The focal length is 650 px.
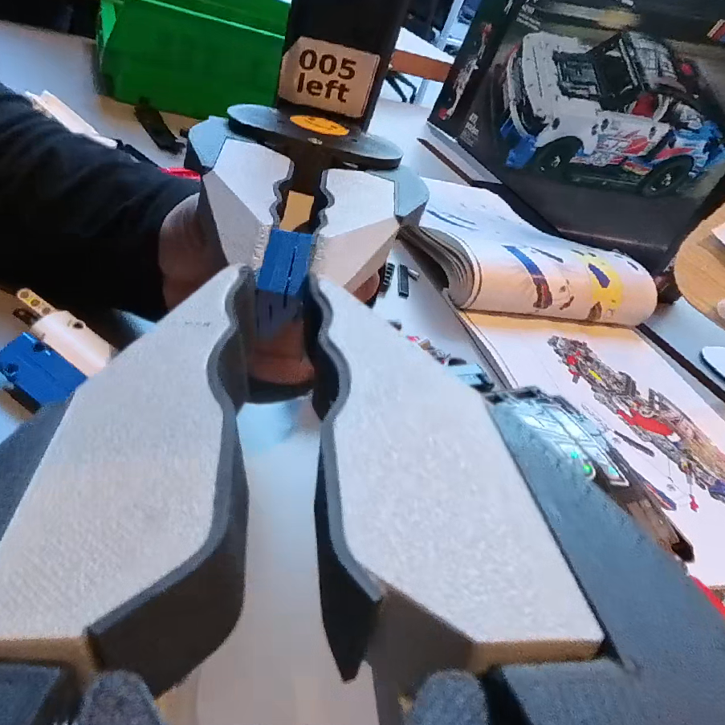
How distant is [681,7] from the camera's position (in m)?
0.661

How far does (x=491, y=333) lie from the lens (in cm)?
51.4

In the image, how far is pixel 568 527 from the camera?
3.19 inches

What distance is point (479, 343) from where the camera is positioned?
0.500m

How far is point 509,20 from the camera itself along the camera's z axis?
85.5 centimetres

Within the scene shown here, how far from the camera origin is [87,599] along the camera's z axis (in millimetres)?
65

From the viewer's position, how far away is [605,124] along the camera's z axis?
2.409 ft

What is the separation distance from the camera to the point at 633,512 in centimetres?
30.1
